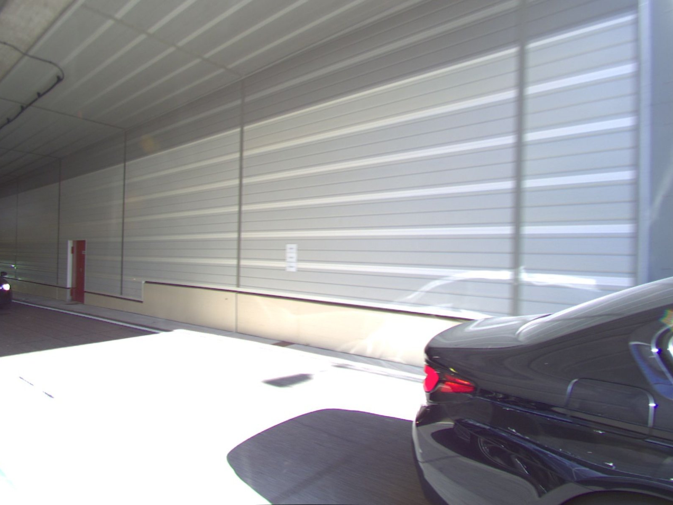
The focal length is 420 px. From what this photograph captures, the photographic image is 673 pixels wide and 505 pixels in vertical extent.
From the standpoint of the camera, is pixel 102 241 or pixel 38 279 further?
pixel 38 279

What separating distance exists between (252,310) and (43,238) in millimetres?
11963

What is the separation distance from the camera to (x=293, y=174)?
23.0 feet

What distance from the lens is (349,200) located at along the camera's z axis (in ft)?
20.6

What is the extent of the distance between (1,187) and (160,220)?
49.5 feet

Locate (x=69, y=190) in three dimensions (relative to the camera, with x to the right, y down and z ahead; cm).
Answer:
(-890, -199, 1345)

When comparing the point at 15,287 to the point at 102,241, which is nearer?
the point at 102,241

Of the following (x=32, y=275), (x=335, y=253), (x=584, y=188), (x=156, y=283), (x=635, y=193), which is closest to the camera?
(x=635, y=193)

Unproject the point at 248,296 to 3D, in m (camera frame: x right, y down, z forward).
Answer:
(-1.64, 0.79, 7.70)

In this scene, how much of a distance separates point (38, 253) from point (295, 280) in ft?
44.4

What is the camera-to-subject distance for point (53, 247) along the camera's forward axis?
1440 cm

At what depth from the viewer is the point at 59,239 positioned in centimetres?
1398

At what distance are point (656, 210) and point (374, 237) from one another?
10.1 feet

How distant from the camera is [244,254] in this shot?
7.75 meters

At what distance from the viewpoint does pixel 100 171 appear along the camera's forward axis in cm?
1198

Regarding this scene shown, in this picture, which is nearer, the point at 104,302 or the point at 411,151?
the point at 411,151

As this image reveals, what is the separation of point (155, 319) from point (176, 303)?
99 centimetres

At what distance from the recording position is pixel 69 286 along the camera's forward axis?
1347 centimetres

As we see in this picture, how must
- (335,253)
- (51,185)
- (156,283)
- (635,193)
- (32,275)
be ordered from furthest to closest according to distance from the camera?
(32,275), (51,185), (156,283), (335,253), (635,193)

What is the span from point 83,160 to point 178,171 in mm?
5841

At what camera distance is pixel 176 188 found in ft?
30.5

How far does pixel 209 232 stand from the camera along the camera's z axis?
8500 millimetres

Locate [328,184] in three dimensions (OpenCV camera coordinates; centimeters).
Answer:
(-13, -104, 654)
